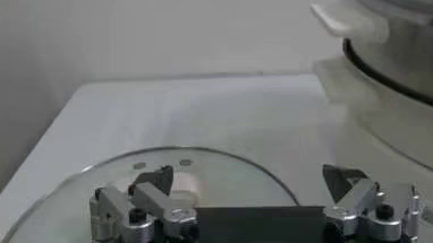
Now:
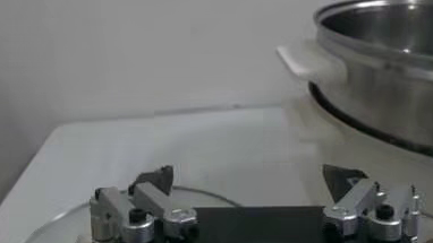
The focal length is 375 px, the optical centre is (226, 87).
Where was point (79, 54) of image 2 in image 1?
[105, 14]
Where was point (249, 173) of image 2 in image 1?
[273, 139]
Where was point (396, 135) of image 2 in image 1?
out of view
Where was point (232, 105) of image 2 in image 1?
[257, 72]
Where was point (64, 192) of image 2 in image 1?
[87, 148]
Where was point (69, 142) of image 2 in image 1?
[93, 102]
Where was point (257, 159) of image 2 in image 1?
[282, 126]
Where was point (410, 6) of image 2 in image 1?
out of view
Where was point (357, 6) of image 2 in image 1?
out of view
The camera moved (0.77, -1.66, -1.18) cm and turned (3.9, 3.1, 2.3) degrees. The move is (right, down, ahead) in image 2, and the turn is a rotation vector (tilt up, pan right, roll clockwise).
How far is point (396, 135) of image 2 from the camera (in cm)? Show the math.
Match in image 1: out of view, so can't triangulate
Depth ≈ 27.7 cm
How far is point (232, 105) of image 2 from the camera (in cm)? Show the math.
Match in image 1: (257, 72)
Lens distortion: small
With the camera's turn undone = (257, 72) rotated by (-3.9, -3.1, -2.3) degrees = (237, 97)
Shift in y = 97 - 105 = -8 px, too small to triangulate
Depth ≈ 69.9 cm
